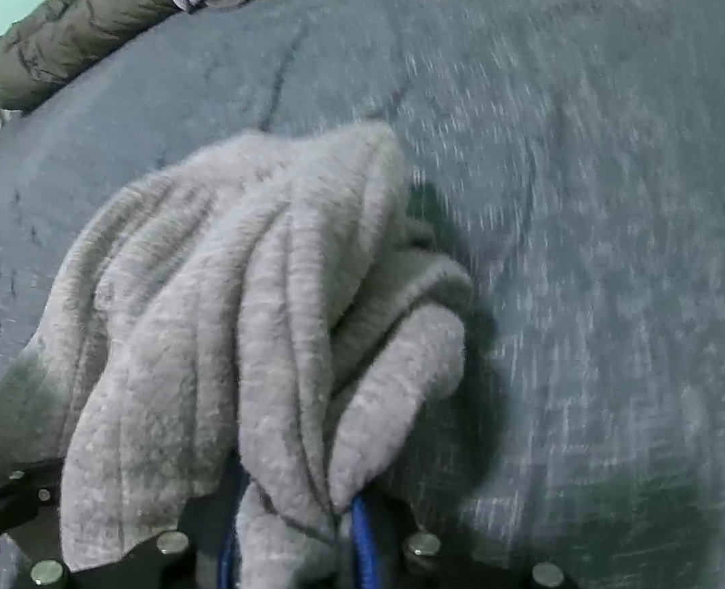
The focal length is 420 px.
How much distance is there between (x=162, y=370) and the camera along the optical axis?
99mm

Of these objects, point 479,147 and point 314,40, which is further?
point 314,40

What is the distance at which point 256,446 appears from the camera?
0.303 feet

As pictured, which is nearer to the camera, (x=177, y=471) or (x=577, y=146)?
(x=177, y=471)

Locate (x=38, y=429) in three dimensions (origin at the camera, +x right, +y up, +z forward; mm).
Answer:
(-129, -51, 123)

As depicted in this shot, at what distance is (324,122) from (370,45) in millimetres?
122

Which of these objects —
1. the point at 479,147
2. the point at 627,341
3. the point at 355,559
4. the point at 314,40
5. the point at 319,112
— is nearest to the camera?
the point at 355,559

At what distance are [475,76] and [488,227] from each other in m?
0.143

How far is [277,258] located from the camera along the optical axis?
0.115 meters

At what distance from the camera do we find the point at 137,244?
149 mm

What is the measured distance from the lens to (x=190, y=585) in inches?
2.31

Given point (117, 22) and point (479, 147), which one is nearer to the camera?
point (479, 147)

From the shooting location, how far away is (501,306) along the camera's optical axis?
0.173 metres

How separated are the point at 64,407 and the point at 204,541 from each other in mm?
105

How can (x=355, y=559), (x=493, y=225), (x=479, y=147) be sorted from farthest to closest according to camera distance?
1. (x=479, y=147)
2. (x=493, y=225)
3. (x=355, y=559)

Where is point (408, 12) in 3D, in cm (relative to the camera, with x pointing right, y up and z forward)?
(6.0, 29.2, 35.4)

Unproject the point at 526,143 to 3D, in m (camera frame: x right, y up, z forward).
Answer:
(0.097, 0.089, 0.217)

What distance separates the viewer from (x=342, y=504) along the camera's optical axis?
9.1cm

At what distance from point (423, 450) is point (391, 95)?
0.776 feet

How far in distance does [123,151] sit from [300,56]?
20.7 cm

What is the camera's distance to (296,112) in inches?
11.67

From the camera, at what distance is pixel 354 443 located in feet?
0.320

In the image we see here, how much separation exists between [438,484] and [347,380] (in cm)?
6.2
